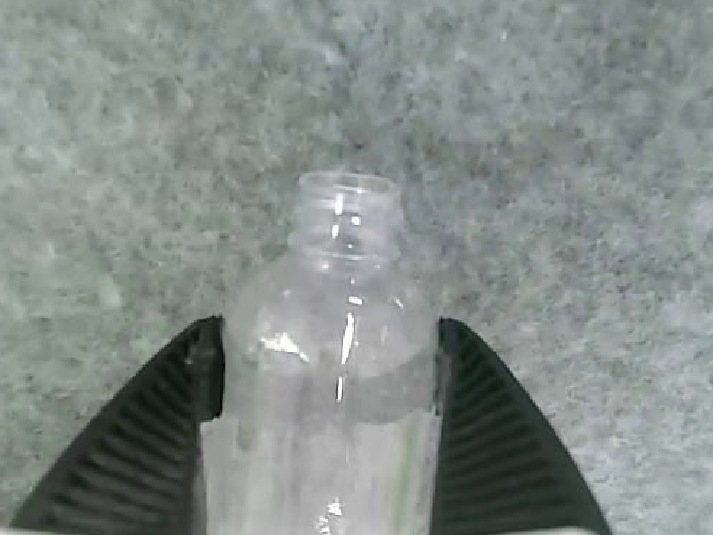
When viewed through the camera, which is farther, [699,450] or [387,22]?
[699,450]

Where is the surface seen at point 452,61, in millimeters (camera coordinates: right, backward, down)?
(20, -131, -42)

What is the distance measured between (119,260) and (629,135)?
11.2 cm

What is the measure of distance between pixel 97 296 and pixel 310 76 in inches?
2.58

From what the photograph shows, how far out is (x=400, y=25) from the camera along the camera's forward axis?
5.00 inches

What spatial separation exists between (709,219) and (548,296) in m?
0.040

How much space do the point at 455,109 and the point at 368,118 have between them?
0.018m

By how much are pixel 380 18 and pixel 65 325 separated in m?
0.093

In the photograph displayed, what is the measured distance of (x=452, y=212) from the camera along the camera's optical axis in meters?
0.143

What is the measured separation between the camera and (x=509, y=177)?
5.55 inches

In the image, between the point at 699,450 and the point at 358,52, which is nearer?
the point at 358,52

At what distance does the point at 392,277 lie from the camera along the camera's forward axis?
0.467 feet

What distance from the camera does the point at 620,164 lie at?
143 mm

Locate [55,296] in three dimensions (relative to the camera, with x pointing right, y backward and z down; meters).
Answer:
(-0.064, -0.140, 0.006)

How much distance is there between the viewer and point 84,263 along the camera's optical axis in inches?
5.45

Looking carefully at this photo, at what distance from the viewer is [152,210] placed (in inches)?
5.35

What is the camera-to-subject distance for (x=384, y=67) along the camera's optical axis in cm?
13.0

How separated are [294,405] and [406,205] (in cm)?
5.1

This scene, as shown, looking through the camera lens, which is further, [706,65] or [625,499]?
[625,499]

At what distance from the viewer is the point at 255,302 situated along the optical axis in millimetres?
140

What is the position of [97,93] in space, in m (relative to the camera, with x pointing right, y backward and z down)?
(-0.050, -0.126, -0.034)
